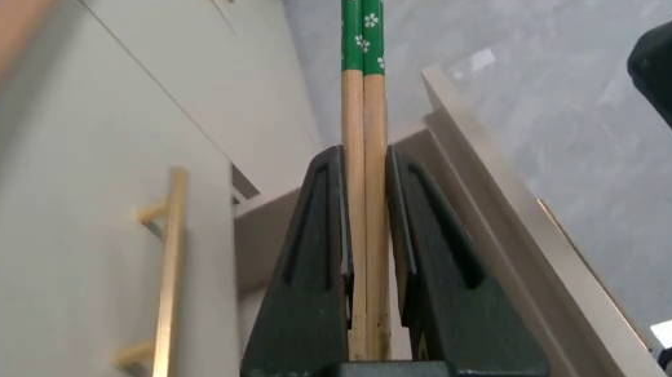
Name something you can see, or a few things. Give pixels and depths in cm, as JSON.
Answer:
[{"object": "chopsticks", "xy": [361, 62], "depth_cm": 12.1}]

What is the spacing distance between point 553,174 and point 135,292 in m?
0.935

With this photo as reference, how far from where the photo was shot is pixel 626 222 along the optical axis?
852mm

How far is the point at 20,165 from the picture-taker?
0.692ft

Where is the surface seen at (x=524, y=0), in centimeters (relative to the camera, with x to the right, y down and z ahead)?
(59.3, -59.5, 133.0)

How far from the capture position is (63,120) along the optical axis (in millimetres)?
261

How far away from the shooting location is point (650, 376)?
213 mm

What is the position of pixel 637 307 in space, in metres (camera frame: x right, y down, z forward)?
(0.544, 0.216, 0.765)

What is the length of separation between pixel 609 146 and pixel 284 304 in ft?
3.559

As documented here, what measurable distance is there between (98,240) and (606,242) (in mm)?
905

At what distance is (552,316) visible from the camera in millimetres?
276

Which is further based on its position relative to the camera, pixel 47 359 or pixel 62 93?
pixel 62 93

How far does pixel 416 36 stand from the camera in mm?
1378

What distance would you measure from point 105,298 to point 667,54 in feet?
1.301

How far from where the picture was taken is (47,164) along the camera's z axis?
0.230 meters

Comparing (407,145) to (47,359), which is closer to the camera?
(47,359)

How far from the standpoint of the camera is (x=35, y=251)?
0.198 meters

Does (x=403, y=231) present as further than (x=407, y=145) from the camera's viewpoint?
No
